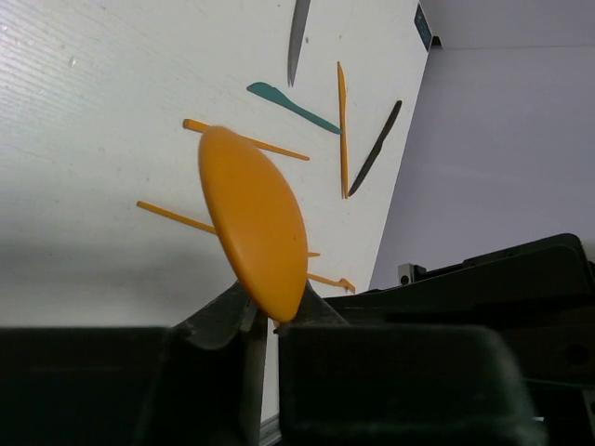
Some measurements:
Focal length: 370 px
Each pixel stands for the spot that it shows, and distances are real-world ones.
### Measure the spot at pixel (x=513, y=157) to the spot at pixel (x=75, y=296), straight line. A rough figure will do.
0.73m

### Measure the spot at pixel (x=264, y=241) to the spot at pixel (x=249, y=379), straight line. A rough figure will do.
0.03m

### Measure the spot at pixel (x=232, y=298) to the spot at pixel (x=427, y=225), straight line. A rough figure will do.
0.72m

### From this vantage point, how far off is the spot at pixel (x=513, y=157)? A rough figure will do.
0.68m

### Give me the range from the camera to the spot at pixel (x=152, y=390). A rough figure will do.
0.03m

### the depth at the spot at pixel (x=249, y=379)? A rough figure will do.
0.06m

